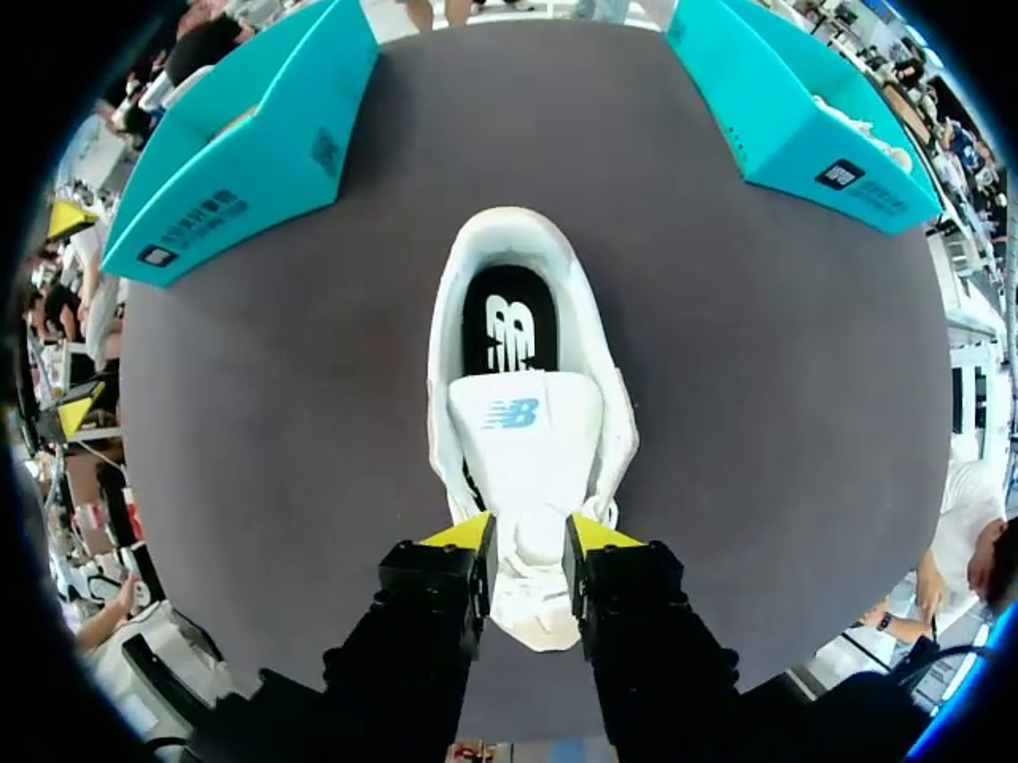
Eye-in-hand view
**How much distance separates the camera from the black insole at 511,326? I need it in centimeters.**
17.1

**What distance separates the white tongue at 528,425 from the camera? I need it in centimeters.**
15.1

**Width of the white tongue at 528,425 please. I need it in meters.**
0.058

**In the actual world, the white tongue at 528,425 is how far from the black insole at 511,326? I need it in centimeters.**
5.4

